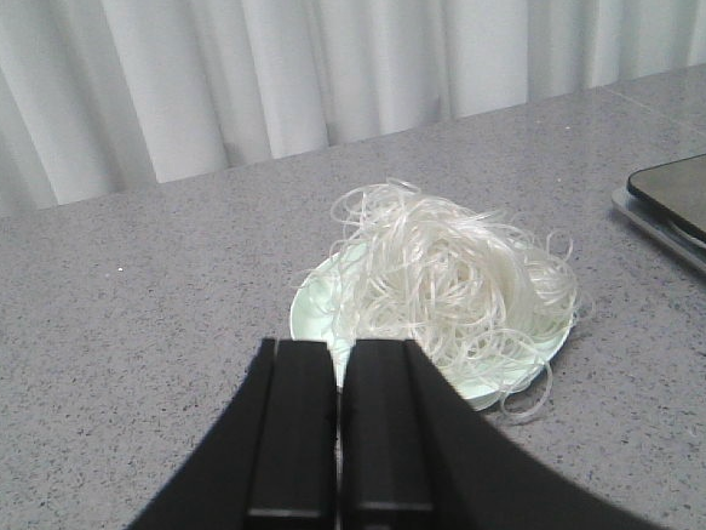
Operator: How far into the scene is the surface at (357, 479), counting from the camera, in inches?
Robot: ~3.2 in
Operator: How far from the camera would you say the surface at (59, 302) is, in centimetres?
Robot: ~50.0 cm
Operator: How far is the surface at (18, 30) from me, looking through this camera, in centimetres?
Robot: ~57.4 cm
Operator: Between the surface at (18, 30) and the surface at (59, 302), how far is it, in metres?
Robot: ~0.284 m
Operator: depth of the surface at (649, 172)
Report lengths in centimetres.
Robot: ~45.7 cm
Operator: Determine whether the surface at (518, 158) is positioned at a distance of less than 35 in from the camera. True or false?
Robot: true
